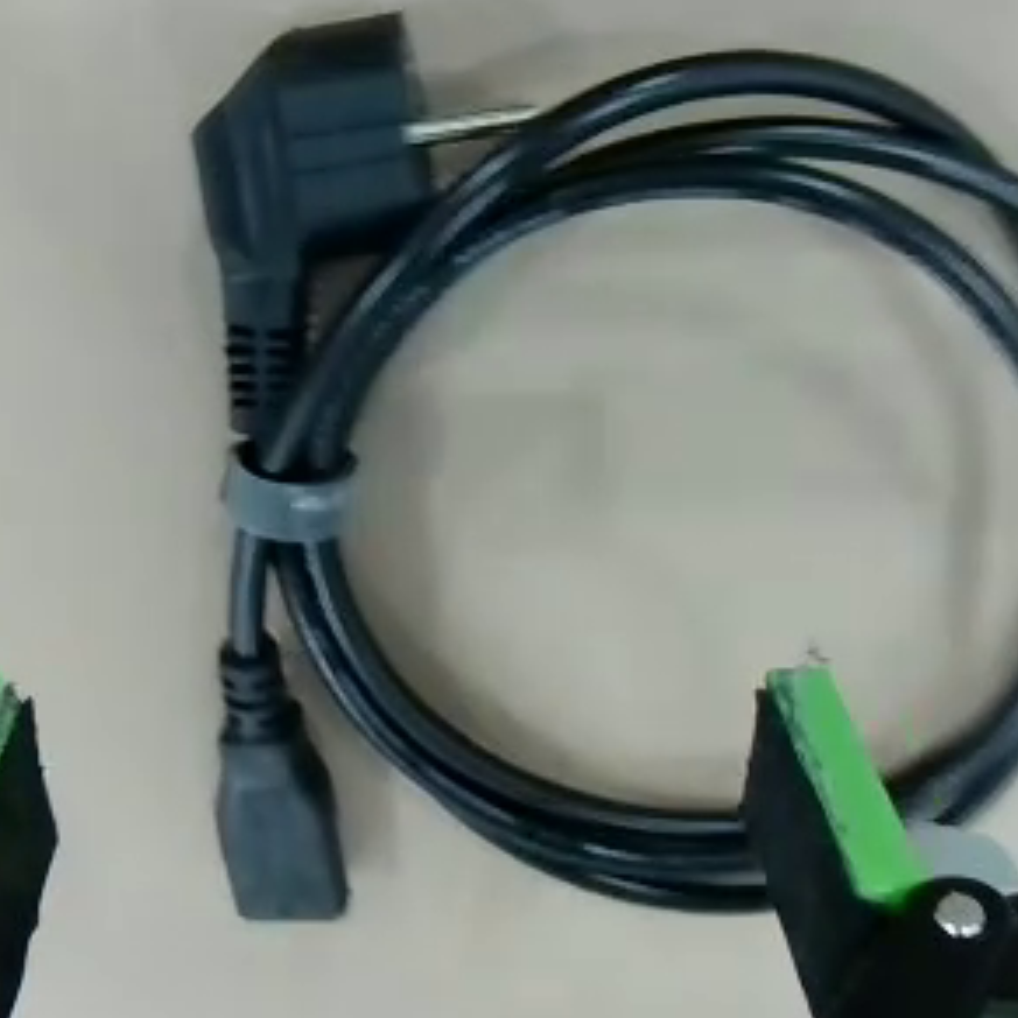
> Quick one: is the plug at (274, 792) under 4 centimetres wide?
Yes
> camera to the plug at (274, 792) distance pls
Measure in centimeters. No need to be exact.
23 centimetres
